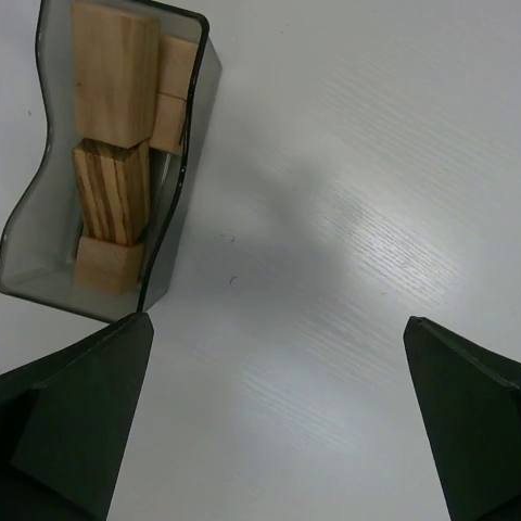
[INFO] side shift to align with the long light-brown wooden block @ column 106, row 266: Left 9.7 cm
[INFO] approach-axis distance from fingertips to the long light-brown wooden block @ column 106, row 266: 8.0 cm
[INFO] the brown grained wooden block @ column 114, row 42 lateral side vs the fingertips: Left
